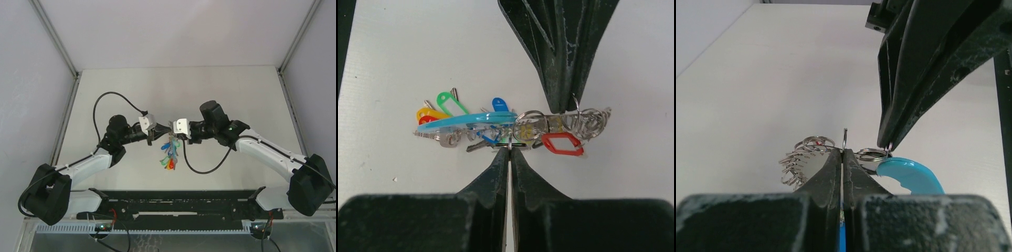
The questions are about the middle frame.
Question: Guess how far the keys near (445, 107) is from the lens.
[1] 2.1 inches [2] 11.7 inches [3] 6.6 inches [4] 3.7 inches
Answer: [2]

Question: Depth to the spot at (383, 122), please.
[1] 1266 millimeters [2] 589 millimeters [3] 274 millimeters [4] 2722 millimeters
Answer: [3]

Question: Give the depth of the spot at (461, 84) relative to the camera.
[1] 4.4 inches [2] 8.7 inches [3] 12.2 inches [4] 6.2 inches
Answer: [3]

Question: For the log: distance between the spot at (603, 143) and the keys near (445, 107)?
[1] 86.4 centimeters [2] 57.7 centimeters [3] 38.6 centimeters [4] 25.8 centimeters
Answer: [4]

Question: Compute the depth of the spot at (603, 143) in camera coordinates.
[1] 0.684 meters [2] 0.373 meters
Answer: [2]

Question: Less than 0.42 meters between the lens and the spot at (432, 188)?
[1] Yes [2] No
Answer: [1]

